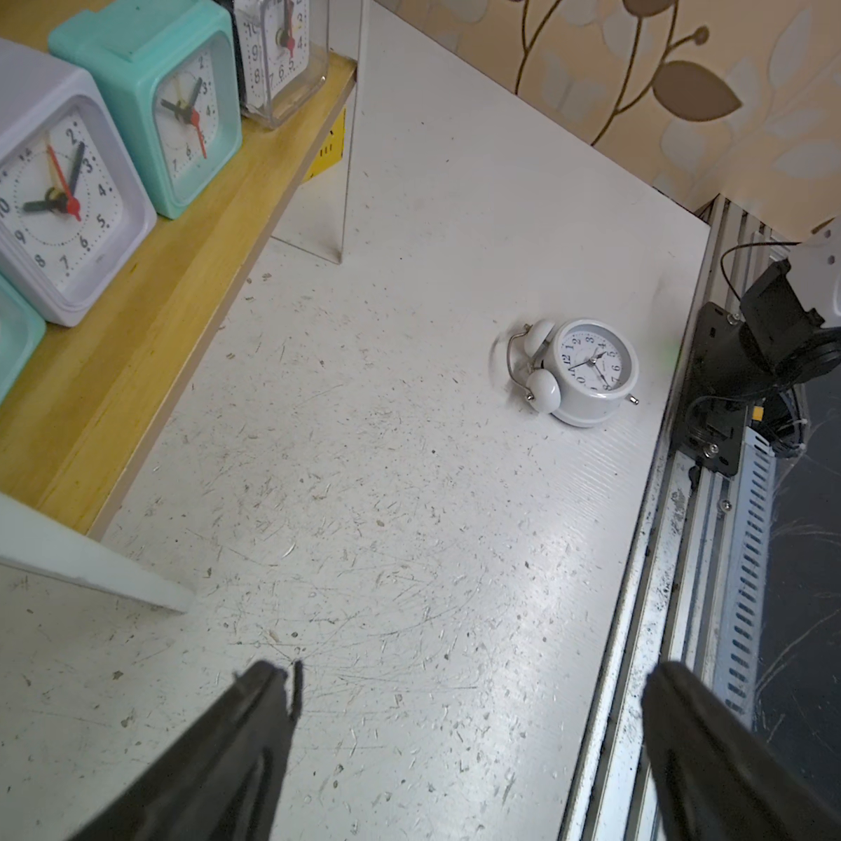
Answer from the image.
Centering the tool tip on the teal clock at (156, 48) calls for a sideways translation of eleven centimetres left.
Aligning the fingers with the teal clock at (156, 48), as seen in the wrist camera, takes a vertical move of twelve centimetres up.
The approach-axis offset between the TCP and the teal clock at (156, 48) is fourteen centimetres.
